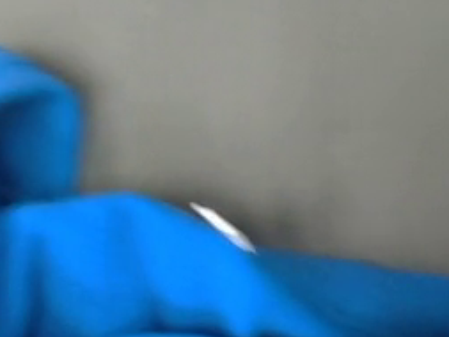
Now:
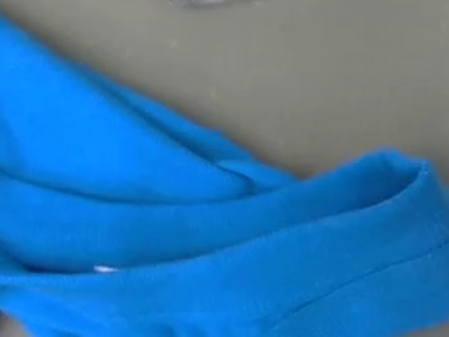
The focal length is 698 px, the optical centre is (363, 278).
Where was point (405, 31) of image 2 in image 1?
out of view
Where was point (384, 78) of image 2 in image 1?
[392, 30]
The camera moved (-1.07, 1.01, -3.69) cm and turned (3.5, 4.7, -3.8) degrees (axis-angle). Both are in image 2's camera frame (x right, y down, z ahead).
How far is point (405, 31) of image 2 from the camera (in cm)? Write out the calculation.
In image 1: out of view, so can't triangulate
Estimated depth: about 23.3 cm
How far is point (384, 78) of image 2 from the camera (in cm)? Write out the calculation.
In image 1: (392, 30)
Lens distortion: small
Without the rotation = (392, 30) rotated by (-3.5, -4.7, 3.8) degrees = (349, 78)
Disparity in x = 349 - 384 = -35 px
Pixels from centre = 349 - 363 = -14 px
Depth = (focal length * move right - pixels from centre * move ahead) / disparity = (698 * (-1.07) - (-14) * (-3.69)) / (-35) = (-746.86 - 51.66) / (-35) = -798.52 / (-35) = 22.8 cm
